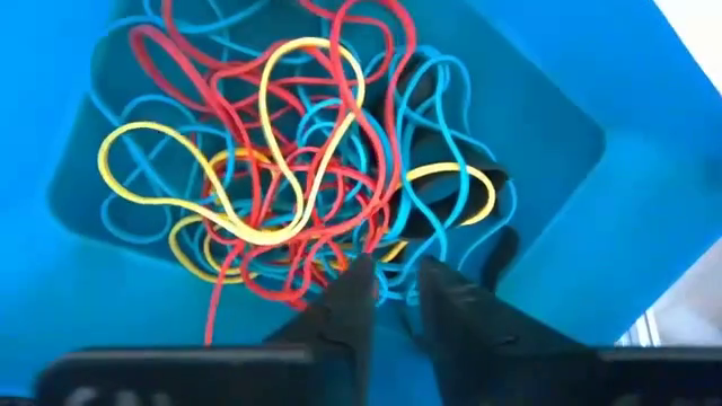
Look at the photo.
Relative to the end effector, the teal bin at (598, 105) falls on the right.
The forward offset of the teal bin at (598, 105) from the gripper's fingertips along the gripper's pointing direction is 0.094 m.
In end-effector coordinates, the vertical delta from the gripper's pointing axis to the teal bin at (598, 105) is 0.041 m up.
